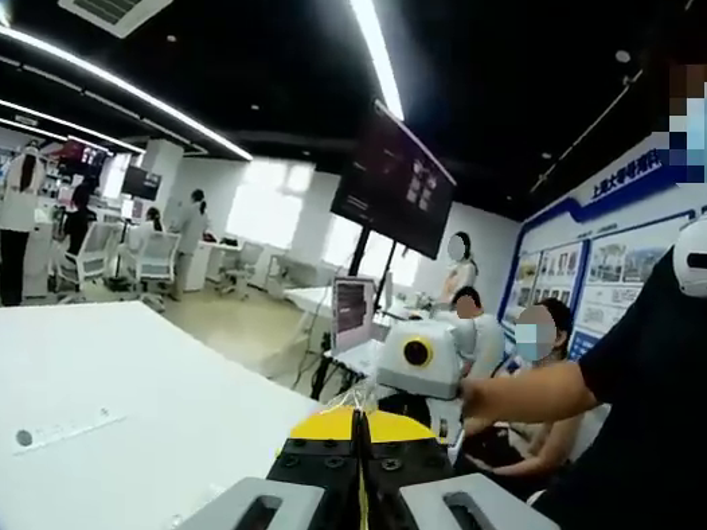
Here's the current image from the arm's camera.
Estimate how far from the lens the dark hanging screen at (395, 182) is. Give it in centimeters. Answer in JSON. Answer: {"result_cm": 83}
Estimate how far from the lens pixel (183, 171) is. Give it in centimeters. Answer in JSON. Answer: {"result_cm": 569}
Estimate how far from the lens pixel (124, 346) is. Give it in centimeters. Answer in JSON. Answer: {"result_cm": 59}
